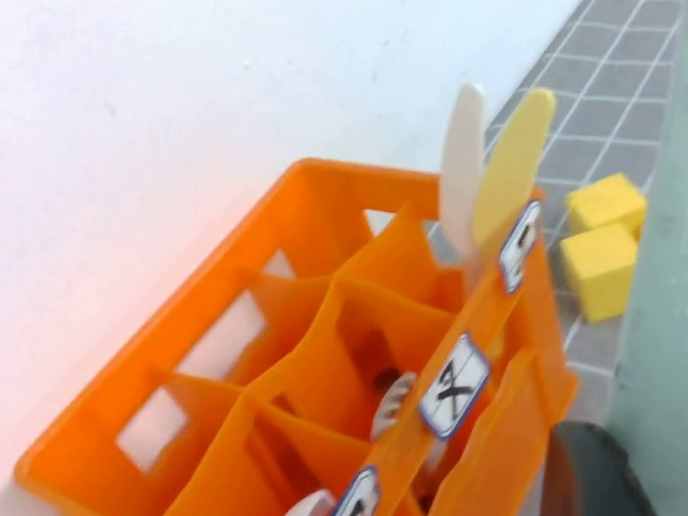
**What's the range from the camera to the spot at pixel (411, 460)?
a) 265 millimeters
b) 385 millimeters
c) 560 millimeters**
a

**Between the spot at pixel (272, 74) and the spot at pixel (26, 62), which is at greater depth?
a) the spot at pixel (26, 62)
b) the spot at pixel (272, 74)**
b

**Roughly how far is the spot at pixel (272, 74) from the spot at pixel (26, 62) in the actual scene?
a) 292 millimeters
b) 623 millimeters
c) 137 millimeters
d) 64 millimeters**
c

